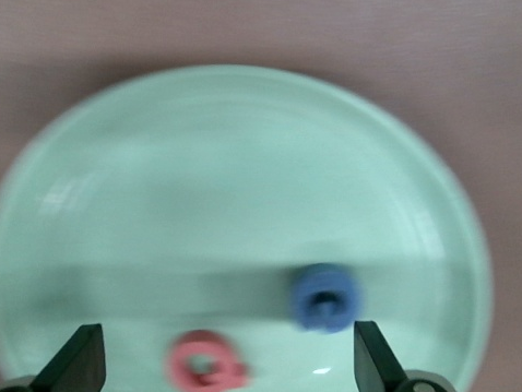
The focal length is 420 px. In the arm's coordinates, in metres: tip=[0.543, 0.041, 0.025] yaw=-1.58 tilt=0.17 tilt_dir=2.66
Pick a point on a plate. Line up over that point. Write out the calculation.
Plate: at (161, 216)
Spot straight below the gripper: (236, 295)
Offset right in the image ≈ -0.031 m
Offset up in the image ≈ 0.037 m
Image right, in the arm's axes = (cos(yaw), sin(yaw)) = (cos(-1.58), sin(-1.58)) = (-0.009, -1.000)
Image up, in the arm's axes = (-sin(yaw), cos(yaw)) = (1.000, -0.009)
Move = offset right * image right + offset up * image up = -0.031 * (-0.009, -1.000) + 0.037 * (1.000, -0.009) = (0.037, 0.031) m
Target = tip + move = (0.543, 0.041) + (0.037, 0.031) = (0.580, 0.072) m
Distance to move = sqrt(0.037^2 + 0.031^2) = 0.048 m
Already lined up (within 0.02 m)? 0.048 >= 0.02, so no
